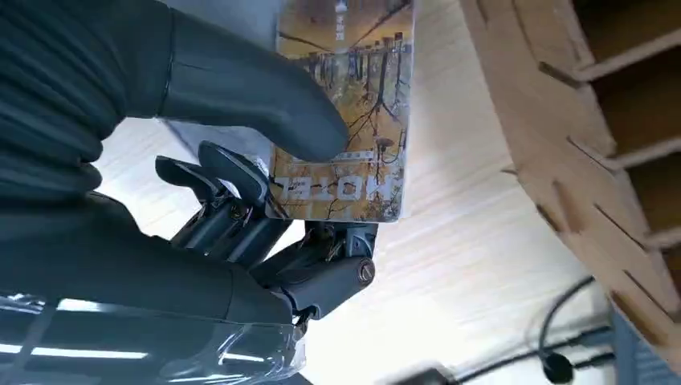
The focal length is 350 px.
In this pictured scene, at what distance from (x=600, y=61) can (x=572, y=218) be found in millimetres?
78

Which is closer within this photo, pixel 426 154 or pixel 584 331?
pixel 426 154

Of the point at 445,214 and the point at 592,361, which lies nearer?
the point at 445,214

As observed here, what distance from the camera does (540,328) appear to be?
0.299 meters

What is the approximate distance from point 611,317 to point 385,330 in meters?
0.183

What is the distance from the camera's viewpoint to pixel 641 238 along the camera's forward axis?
98 millimetres

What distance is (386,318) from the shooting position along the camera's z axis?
0.288 m

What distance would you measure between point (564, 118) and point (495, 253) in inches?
6.29

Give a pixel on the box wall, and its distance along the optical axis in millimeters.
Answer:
(562, 160), 128 millimeters

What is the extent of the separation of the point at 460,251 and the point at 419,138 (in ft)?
0.320

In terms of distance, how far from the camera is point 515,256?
0.251m

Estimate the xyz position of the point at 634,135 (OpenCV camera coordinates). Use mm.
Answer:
(84, -17, 98)

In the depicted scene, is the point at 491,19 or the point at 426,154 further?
the point at 426,154

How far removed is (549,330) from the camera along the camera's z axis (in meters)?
0.297

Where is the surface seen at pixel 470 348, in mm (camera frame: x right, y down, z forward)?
(118, 140, 315)

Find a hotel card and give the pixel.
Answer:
(353, 129)

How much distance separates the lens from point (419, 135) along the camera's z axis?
0.638 ft

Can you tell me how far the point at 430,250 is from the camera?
24.5 cm

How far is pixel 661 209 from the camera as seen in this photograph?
10.2cm
